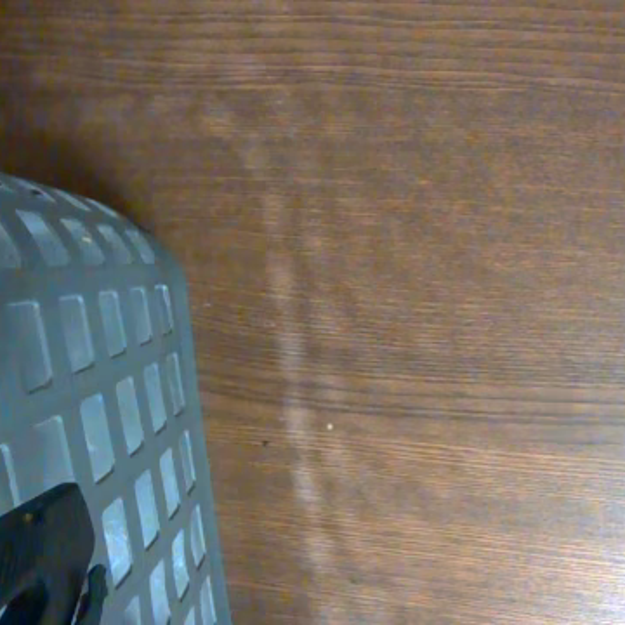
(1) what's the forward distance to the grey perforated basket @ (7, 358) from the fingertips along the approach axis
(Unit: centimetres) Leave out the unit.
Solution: 6.0
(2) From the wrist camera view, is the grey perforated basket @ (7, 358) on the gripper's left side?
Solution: Yep
